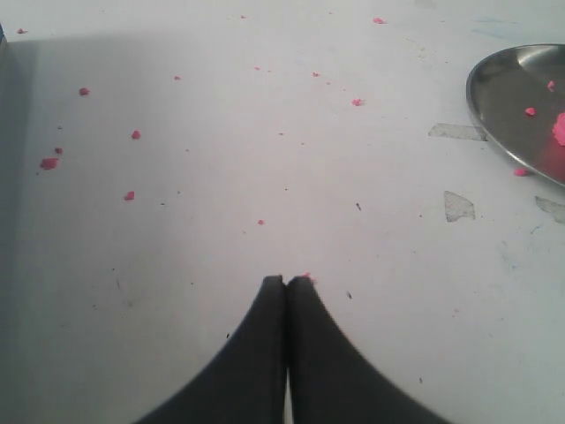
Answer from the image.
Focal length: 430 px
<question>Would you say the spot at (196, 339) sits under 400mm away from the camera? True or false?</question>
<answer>true</answer>
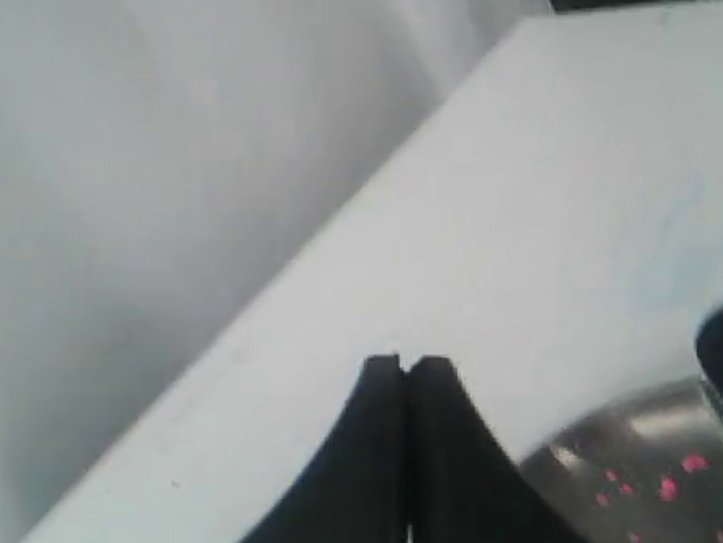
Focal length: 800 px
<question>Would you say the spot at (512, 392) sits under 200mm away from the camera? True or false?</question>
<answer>false</answer>
